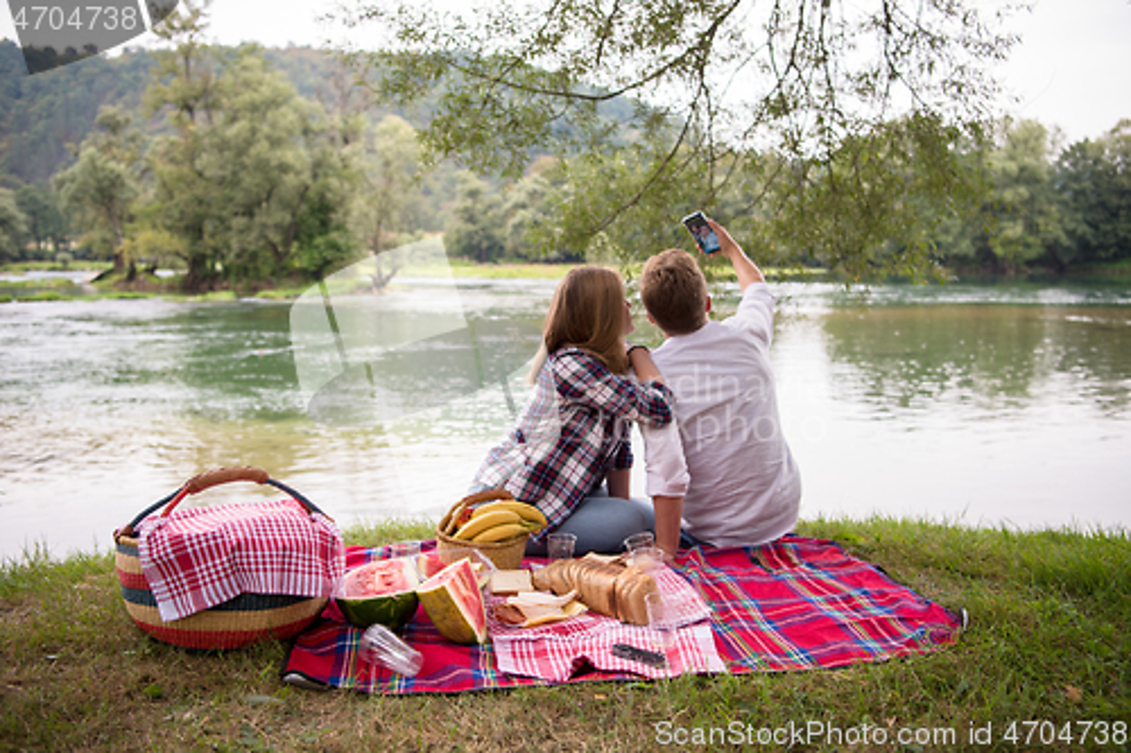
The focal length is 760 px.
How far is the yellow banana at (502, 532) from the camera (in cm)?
306.2
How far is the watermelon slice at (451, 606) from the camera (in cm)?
261.1
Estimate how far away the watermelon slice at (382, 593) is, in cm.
272.7
